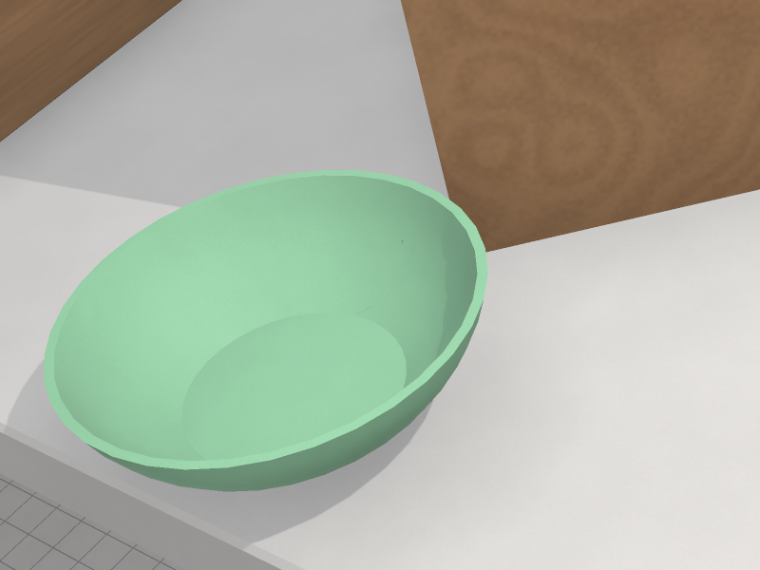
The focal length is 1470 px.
From the lens, the bowl at (269, 330) is about 46cm away.
The range from the camera to the spot at pixel (394, 365) is 43cm.
Depth-wise, the spot at pixel (116, 234) exceeds the spot at pixel (594, 169) by 8cm.
The spot at pixel (633, 219) has a depth from the camera of 47cm.
The straight-line distance between the spot at pixel (116, 234) and the bowl at (269, 330) is 10cm.
